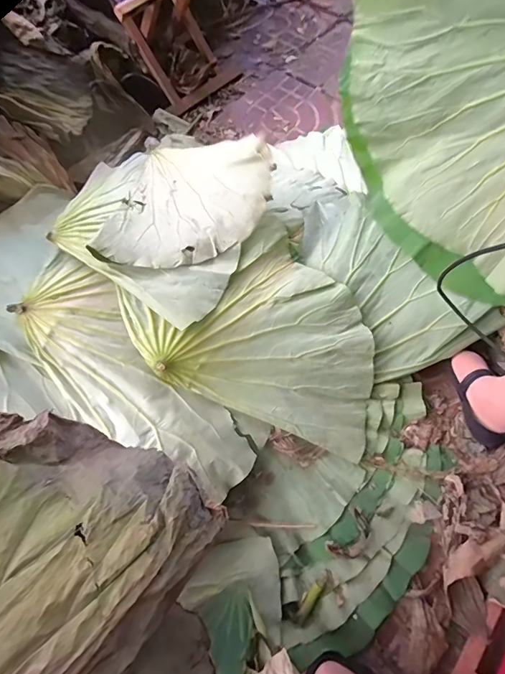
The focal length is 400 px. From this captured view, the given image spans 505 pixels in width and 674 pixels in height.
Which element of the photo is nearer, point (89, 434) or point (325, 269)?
point (89, 434)

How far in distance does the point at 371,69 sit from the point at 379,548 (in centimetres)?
75.9

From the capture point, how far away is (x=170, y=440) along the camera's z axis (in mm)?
602

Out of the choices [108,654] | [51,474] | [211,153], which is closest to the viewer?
[108,654]

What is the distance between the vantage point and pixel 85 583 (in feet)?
0.926

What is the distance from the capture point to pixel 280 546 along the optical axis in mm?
622

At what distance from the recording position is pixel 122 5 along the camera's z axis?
82.7cm

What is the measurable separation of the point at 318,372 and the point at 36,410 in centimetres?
44.4

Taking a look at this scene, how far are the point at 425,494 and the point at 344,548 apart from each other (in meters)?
0.157

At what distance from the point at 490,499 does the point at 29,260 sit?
2.887 ft

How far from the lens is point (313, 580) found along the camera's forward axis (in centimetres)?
61.6

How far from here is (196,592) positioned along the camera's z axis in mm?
580

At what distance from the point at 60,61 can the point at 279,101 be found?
20.41 inches

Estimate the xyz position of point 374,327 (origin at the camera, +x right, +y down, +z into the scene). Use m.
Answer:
(0.218, -0.016, 0.706)

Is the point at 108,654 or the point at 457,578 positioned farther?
the point at 457,578

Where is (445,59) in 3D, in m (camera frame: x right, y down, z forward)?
(0.296, -0.424, 0.598)

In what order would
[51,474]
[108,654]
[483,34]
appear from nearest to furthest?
[108,654] < [51,474] < [483,34]

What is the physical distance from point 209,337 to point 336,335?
21.3 cm

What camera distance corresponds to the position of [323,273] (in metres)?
0.705

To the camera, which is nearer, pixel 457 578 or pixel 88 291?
pixel 457 578

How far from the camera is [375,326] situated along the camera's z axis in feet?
2.315

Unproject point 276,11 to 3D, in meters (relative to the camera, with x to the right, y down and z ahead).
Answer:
(0.075, -0.989, 1.217)

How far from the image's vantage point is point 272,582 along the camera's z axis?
0.594 m
